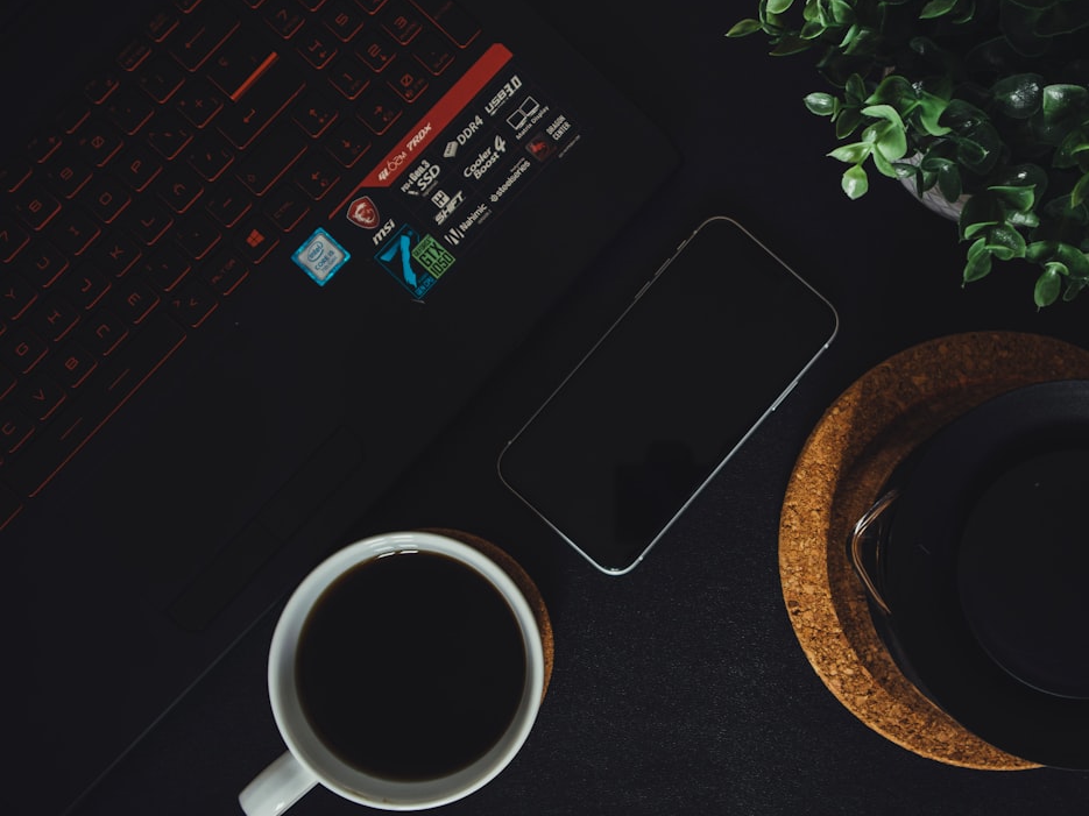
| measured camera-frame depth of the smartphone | 56.7 centimeters. |
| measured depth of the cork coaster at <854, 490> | 55.6 centimeters. |
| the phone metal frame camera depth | 56.6 centimeters. |
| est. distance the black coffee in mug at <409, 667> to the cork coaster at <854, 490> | 19.0 centimeters. |
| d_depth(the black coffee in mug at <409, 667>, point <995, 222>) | 12.4 centimeters. |
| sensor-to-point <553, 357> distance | 57.7 centimeters. |
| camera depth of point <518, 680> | 56.7 centimeters. |
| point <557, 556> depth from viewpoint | 57.8 centimeters. |
